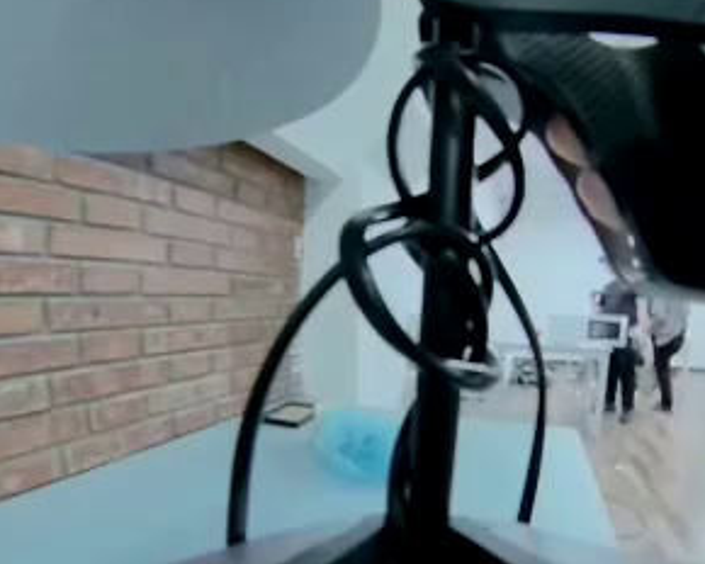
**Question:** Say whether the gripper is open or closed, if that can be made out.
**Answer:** It can't be made out clearly, because the gripper's jaws aren't plainly visible in this view.

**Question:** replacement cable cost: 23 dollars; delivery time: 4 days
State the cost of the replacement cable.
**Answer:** The replacement cable costs 23 dollars.

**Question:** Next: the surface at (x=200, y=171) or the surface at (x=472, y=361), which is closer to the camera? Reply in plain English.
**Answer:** The closer one is the surface at (x=472, y=361).

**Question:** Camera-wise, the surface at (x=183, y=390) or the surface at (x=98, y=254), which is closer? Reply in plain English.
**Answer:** The surface at (x=98, y=254) is nearer the lens.

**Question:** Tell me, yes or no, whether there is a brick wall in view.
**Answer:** Yes, there is a brick wall on the left side.

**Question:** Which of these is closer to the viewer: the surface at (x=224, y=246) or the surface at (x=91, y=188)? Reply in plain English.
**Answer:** The surface at (x=91, y=188) is closer to the camera.

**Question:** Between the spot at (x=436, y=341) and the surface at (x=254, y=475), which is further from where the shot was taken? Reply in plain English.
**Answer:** I'd go with the surface at (x=254, y=475).

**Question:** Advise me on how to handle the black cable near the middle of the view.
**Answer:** Untangle its loops gently from the dark pole without yanking, so that it doesn't snag or get damaged.

